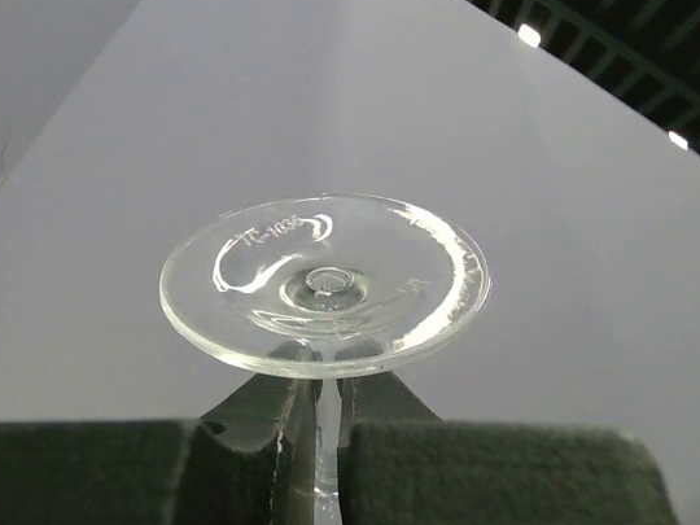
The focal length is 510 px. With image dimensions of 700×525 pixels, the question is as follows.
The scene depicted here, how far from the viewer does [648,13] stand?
2318 millimetres

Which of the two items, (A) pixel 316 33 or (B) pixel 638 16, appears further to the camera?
(B) pixel 638 16

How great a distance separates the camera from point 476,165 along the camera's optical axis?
627mm

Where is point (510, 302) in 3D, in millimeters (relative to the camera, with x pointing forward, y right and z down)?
(610, 194, 49)

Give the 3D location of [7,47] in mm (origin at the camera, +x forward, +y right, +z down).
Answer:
(610, -410, -257)

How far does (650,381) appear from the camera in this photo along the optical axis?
0.58 meters

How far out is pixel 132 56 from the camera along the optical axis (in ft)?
2.32

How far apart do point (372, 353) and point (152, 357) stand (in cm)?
65.2

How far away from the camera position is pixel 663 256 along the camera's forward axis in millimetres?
591

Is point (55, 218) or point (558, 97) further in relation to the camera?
point (55, 218)

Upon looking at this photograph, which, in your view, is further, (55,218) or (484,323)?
(55,218)

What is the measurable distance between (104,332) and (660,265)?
711 millimetres

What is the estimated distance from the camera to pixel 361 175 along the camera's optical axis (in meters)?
0.65

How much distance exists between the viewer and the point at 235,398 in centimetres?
9.0

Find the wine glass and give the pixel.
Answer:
[324, 280]

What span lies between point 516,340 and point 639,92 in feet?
8.86

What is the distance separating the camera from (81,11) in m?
0.66

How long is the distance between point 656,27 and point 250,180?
2.51 m
